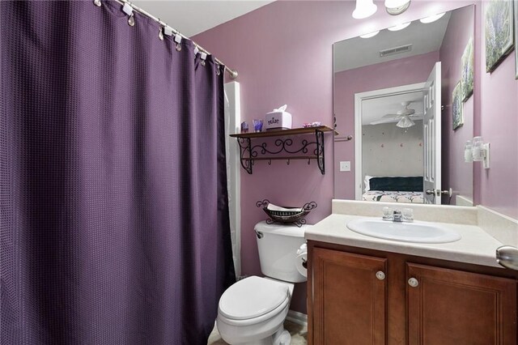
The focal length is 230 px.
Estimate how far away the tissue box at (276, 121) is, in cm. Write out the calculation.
Endpoints: (264, 120), (292, 120)
Actual size ≈ 20.6 cm
Apparent size = 292 - 264 = 28 px
Depth = focal length · actual size / apparent size = 230 · 20.6 / 28 = 169.2 cm
